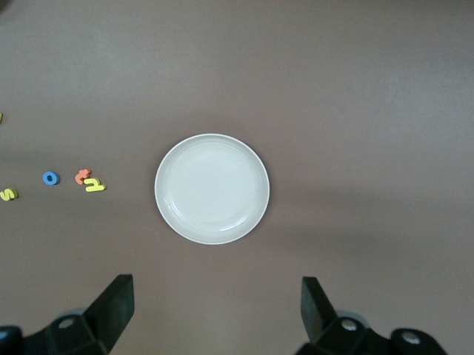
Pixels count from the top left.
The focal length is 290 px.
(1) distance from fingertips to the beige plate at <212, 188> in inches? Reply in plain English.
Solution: The beige plate at <212, 188> is 14 inches away.
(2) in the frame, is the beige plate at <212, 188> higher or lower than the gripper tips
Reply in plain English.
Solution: In the frame, the beige plate at <212, 188> appears higher than the gripper tips.
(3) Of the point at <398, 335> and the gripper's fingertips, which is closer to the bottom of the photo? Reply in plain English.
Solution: The point at <398, 335> is nearer the bottom of the photo than the gripper's fingertips.
